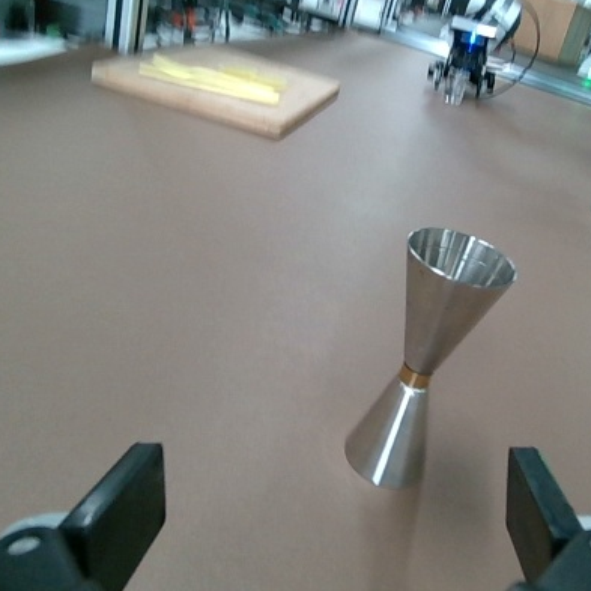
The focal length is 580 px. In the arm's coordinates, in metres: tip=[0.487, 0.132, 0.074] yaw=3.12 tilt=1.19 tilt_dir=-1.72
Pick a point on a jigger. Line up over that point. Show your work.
Jigger: at (394, 432)
Going straight down, the gripper lands: below the image
Gap right in the image ~ 0.040 m
Gap up in the image ~ 0.082 m
Image right, in the arm's axes = (cos(yaw), sin(yaw)) = (cos(3.12), sin(3.12)) = (-1.000, 0.022)
Image up, in the arm's axes = (-sin(yaw), cos(yaw)) = (-0.022, -1.000)
Move = gap right * image right + gap up * image up = 0.040 * (-1.000, 0.022) + 0.082 * (-0.022, -1.000) = (-0.042, -0.081) m
Target = tip + move = (0.487, 0.132) + (-0.042, -0.081) = (0.445, 0.051) m
Distance to move = sqrt((-0.042)**2 + (-0.081)**2) = 0.091 m
Lined up before the move (within 0.02 m)? 0.091 >= 0.02, so no
